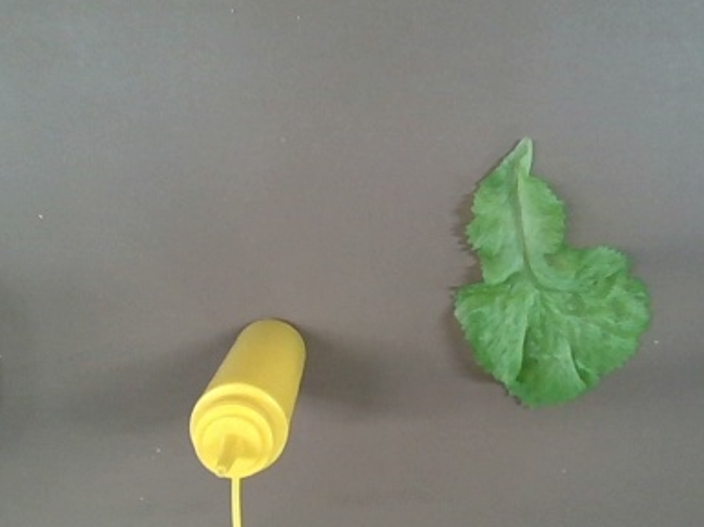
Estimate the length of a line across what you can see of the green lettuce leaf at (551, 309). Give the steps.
True size ≈ 13.9 cm
Endpoints: (473, 214), (604, 373)
Size in pixels = √((604 - 473)² + (373 - 214)²) = 206 px
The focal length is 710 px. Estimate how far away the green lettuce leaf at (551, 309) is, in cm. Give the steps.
Depth = focal length × true size / size in pixels = 710 × 13.9 / 206 = 47.9 cm
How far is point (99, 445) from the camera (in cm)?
49.8
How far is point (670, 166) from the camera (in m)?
0.44
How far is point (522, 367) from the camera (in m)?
0.47
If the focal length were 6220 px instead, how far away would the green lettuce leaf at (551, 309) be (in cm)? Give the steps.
Depth = focal length × true size / size in pixels = 6220 × 13.9 / 206 = 419.7 cm
